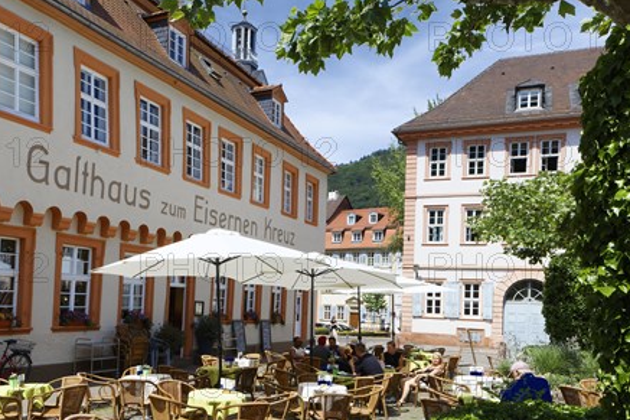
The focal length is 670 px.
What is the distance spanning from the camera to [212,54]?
2397 centimetres

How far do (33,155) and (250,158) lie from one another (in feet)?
35.9

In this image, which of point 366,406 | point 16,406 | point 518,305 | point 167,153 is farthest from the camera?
point 518,305

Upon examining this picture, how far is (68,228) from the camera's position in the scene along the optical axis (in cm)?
1432

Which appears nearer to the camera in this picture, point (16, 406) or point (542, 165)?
point (16, 406)

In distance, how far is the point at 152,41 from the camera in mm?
18884

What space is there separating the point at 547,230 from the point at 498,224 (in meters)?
1.56

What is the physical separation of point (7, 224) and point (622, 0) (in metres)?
11.5

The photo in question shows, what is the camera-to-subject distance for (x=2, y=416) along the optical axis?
8.03m

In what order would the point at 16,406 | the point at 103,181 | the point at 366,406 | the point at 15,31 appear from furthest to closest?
the point at 103,181, the point at 15,31, the point at 366,406, the point at 16,406

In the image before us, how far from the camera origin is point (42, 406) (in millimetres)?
8599

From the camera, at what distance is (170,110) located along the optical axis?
60.3 ft

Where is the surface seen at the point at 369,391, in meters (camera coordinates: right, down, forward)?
(0.82, 2.74, 10.26)

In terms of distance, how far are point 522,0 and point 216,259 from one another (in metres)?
6.15

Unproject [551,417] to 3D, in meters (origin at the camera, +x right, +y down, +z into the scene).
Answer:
(1.99, 1.75, 5.82)

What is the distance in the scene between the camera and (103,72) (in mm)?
15606

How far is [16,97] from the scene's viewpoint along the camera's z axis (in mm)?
12967

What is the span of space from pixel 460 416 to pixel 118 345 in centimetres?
1129

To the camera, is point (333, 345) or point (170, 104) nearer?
point (333, 345)

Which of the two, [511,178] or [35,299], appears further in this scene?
[511,178]

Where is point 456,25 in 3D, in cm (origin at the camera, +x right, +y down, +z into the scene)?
(153, -200, 732)

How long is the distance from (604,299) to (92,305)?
1282cm

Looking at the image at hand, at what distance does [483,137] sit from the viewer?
32.6 m
